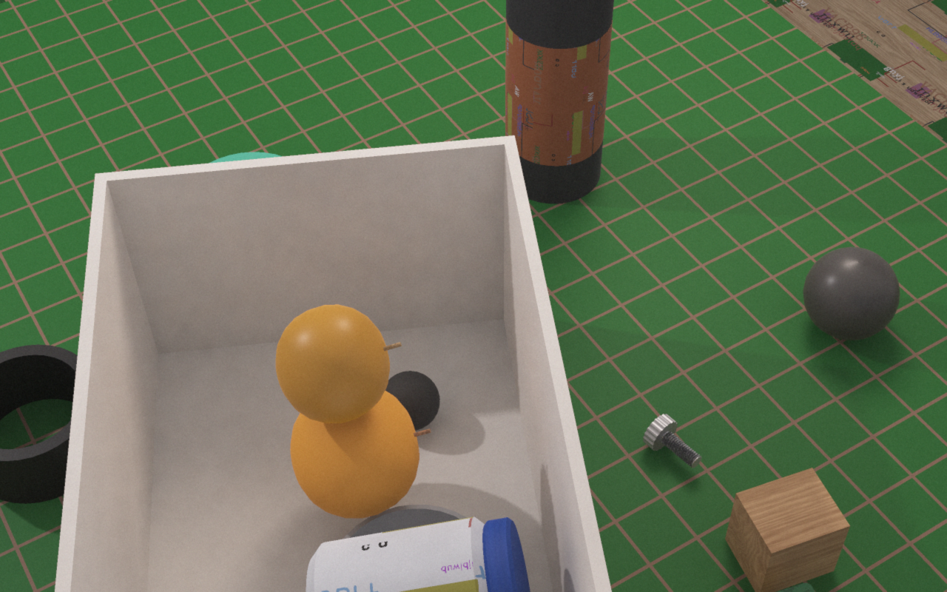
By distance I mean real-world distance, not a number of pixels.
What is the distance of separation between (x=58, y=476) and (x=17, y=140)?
36.2 cm

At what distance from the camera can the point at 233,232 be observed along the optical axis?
2.843 feet

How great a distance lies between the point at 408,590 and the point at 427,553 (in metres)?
0.02

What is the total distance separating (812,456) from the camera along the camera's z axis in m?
0.88

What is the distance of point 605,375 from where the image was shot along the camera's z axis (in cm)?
93.1

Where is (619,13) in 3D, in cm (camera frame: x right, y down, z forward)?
(13.1, -25.3, 120.5)

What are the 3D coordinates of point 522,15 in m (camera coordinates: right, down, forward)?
(0.034, -0.193, 0.925)

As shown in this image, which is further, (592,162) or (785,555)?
(592,162)

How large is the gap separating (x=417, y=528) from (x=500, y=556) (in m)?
0.05

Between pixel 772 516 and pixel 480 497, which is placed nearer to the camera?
pixel 772 516

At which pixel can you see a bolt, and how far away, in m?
(666, 438), 0.876 m

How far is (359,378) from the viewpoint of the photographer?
0.74 metres

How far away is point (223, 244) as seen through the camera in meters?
0.87

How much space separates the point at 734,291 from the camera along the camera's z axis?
3.220ft

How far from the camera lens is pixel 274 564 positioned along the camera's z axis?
83.2 centimetres

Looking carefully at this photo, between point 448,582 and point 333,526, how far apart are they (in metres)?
0.18

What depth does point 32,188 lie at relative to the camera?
1.06 metres

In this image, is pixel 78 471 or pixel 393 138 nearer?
pixel 78 471
